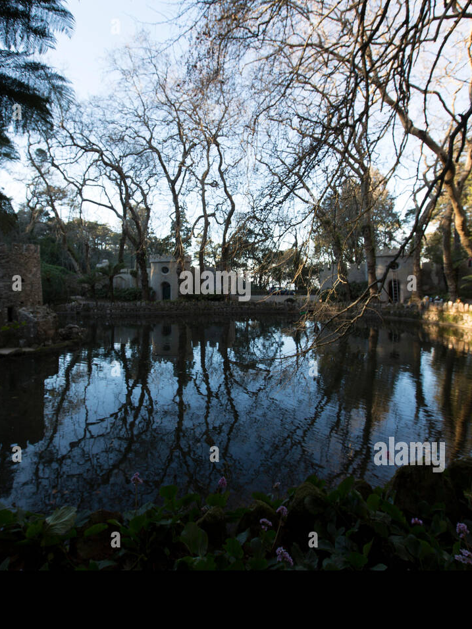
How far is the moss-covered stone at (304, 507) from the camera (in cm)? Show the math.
Edge pixels: (318, 486), (292, 530)
Actual span ≈ 35.2 cm
Span in pixels = sqrt((318 - 292)^2 + (530 - 486)^2) = 51 px
Focal length ≈ 380 px
Depth = focal length * actual span / span in pixels = 380 * 35.2 / 51 = 262.3 cm
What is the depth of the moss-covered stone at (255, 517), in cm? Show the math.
Edge pixels: (238, 523), (277, 523)
Actual span ≈ 27.5 cm
Span in pixels = 277 - 238 = 39 px
Depth = focal length * actual span / span in pixels = 380 * 27.5 / 39 = 267.9 cm
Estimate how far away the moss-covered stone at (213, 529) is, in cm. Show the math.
Edge pixels: (213, 506), (213, 547)
Actual span ≈ 28.0 cm
Span in pixels = 547 - 506 = 41 px
Depth = focal length * actual span / span in pixels = 380 * 28.0 / 41 = 259.5 cm
